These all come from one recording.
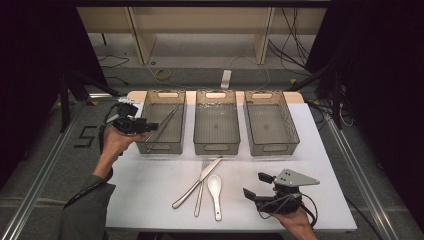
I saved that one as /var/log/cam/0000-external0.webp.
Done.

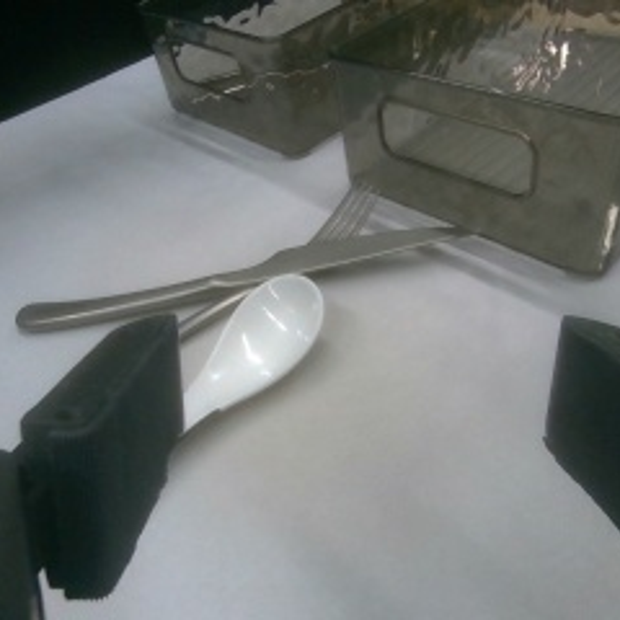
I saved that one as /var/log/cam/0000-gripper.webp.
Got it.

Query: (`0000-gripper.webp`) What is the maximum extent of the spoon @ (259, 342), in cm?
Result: It's about 6.7 cm long.
